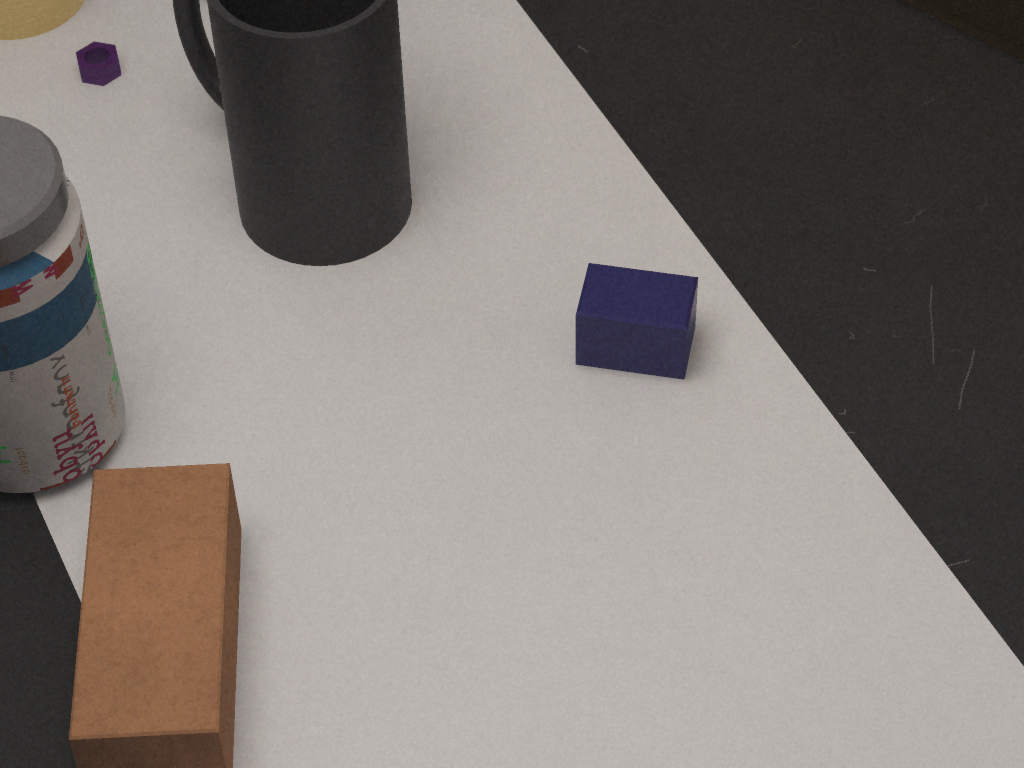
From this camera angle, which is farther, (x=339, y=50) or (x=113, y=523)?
(x=339, y=50)

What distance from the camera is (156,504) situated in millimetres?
731

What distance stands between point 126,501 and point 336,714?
95mm

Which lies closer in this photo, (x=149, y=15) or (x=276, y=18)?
(x=276, y=18)

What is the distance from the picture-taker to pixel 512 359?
0.818 m

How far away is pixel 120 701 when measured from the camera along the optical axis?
68.2 cm

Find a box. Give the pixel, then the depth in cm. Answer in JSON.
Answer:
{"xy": [158, 620], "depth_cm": 70.1}

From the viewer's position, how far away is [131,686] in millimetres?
686

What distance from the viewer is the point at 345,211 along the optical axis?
831 millimetres

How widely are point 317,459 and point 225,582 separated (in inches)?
3.44

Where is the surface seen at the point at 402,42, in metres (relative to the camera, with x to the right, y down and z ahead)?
(-0.044, -0.139, 0.932)

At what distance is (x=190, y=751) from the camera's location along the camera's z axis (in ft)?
2.240

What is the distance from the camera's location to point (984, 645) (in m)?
0.734

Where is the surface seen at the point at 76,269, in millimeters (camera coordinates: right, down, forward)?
(-137, -36, 725)

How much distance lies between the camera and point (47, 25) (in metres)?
0.937

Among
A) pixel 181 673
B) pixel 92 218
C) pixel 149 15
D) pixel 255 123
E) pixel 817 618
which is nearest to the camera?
pixel 181 673

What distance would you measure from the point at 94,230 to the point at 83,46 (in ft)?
0.351

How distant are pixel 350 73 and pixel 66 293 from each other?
0.131m
